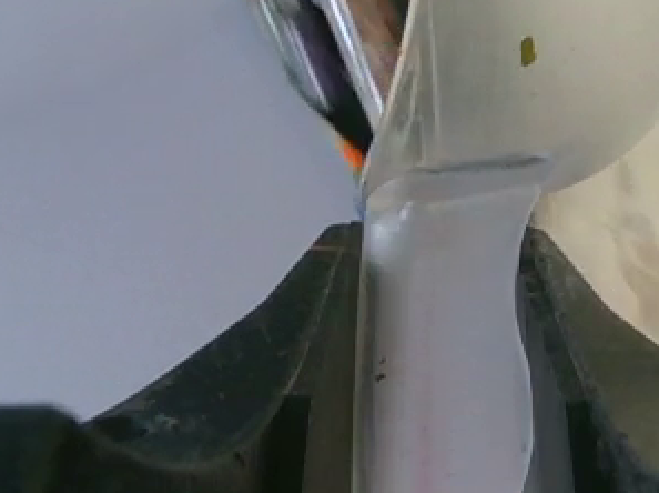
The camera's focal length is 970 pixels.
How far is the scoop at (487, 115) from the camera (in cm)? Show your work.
Real span ≈ 3.3 cm
Opposite edges: (387, 109), (648, 126)
Span in the image = √((648 - 387)² + (126 - 109)²) = 262 px
Depth = focal length · real span / span in the image = 970 · 3.3 / 262 = 12.2 cm
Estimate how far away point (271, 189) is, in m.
1.013
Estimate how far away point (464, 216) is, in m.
0.120
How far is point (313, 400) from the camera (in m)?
0.082
